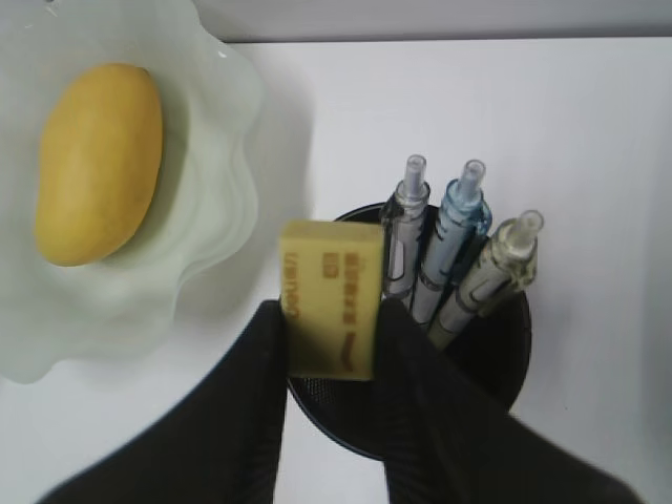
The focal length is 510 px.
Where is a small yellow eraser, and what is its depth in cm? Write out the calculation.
Position in the image: (330, 259)
Edges: (281, 300), (379, 300)
Span in the image = 379 − 281 = 98 px
Physical span ≈ 2.1 cm
Distance from the camera = focal length × physical span ÷ span in the image = 510 × 2.1 ÷ 98 = 10.9 cm
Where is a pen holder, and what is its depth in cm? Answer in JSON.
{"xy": [490, 352], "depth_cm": 18.6}
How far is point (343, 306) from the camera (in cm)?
10.9
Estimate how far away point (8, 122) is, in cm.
32.6
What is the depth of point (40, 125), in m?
0.329
